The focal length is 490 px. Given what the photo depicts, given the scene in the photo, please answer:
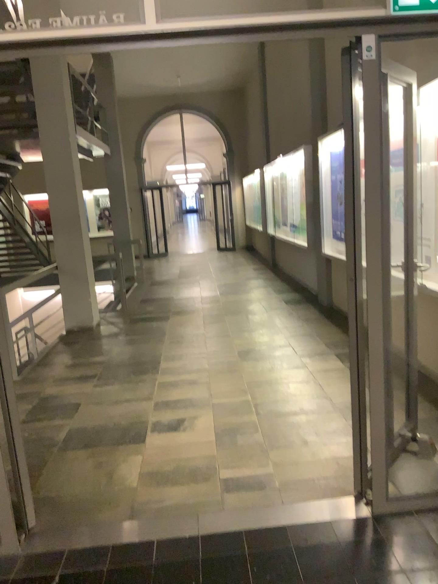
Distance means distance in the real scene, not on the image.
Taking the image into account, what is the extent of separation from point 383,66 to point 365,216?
992 millimetres

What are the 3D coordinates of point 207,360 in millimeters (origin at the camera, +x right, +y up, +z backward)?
(-97, -696, -4523)

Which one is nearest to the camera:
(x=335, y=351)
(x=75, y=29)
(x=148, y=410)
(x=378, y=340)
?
(x=75, y=29)

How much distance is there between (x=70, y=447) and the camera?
10.4ft

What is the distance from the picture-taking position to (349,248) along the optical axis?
225cm

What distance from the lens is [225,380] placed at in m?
4.07

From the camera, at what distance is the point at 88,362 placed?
4.70 metres

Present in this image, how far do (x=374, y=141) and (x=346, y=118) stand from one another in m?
0.19

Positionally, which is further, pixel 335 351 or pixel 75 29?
pixel 335 351

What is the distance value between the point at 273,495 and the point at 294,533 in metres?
0.30

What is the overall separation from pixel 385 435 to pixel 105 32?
6.88ft

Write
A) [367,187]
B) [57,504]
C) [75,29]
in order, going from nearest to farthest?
[75,29], [367,187], [57,504]

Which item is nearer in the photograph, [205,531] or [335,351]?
[205,531]

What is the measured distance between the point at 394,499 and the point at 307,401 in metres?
1.29

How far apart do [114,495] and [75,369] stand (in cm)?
217

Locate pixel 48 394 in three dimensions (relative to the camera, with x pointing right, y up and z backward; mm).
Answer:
(-1423, -912, -4066)

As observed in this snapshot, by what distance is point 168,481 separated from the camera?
2.66 meters

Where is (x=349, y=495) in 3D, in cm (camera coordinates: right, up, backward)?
(66, -105, -245)

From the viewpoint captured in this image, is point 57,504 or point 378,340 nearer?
point 378,340

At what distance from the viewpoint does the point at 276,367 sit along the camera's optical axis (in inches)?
168

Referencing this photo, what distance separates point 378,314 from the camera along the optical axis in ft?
7.24

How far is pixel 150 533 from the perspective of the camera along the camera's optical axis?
2242 millimetres

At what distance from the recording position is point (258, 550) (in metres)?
2.08
